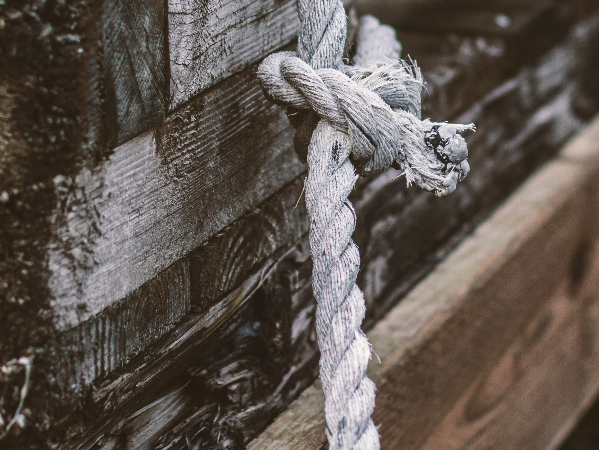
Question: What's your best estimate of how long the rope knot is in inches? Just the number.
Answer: 4.9

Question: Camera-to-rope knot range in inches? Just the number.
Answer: 40.1

